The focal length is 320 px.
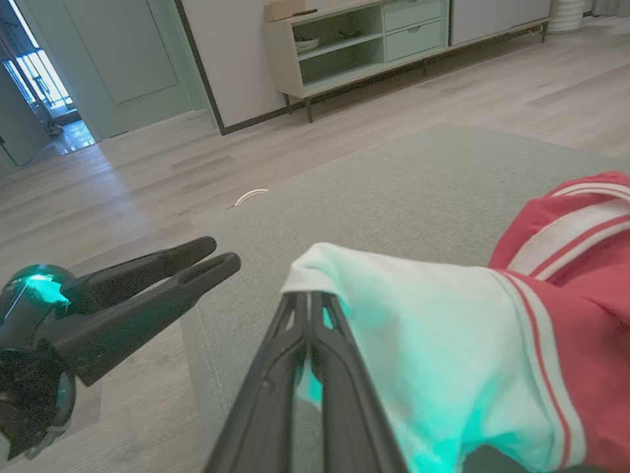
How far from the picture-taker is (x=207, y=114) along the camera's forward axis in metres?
2.75

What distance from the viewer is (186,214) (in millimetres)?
1302

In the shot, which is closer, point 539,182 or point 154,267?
point 154,267

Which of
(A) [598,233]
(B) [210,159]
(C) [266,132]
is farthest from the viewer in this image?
(C) [266,132]

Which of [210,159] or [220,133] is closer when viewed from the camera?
[210,159]

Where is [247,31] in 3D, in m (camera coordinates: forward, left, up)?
(1.918, 0.390, 1.170)

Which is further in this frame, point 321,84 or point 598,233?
point 321,84

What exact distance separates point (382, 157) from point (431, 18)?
6.466 feet

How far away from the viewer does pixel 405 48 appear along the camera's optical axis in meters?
1.99

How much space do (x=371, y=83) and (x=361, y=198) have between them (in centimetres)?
231.1

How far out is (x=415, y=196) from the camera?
34.9cm

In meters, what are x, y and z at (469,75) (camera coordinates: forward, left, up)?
(2.093, -0.959, 0.999)

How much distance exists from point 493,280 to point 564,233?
0.292ft

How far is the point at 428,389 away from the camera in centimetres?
8.9

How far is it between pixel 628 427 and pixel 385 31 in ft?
7.11

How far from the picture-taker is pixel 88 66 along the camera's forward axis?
2535 mm

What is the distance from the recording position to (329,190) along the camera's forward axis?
0.41 metres

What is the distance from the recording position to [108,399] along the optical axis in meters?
0.64

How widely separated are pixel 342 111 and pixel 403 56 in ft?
1.62

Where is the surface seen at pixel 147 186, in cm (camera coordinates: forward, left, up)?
(165.9, 86.1, 25.8)

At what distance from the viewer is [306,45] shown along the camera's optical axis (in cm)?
186.5

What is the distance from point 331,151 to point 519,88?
3.485ft

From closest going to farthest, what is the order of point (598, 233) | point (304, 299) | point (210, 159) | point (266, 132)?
point (304, 299) → point (598, 233) → point (210, 159) → point (266, 132)
